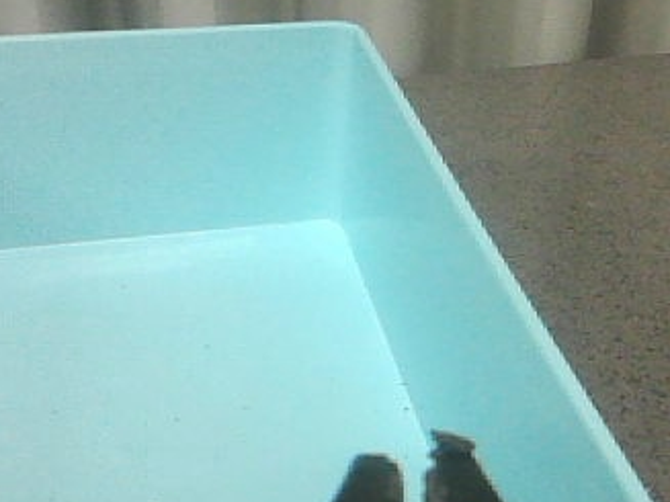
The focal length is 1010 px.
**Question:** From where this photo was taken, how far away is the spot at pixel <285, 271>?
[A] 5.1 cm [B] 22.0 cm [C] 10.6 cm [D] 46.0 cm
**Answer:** [D]

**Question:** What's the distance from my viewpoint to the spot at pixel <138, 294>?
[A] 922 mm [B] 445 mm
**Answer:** [B]

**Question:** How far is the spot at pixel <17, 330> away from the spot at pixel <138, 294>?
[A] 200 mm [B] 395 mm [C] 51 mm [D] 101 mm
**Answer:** [C]

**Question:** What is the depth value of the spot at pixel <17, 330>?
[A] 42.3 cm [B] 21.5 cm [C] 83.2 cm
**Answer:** [A]

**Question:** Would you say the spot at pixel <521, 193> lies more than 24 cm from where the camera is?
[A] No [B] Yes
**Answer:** [B]

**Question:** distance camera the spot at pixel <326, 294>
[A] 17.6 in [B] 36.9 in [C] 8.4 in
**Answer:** [A]

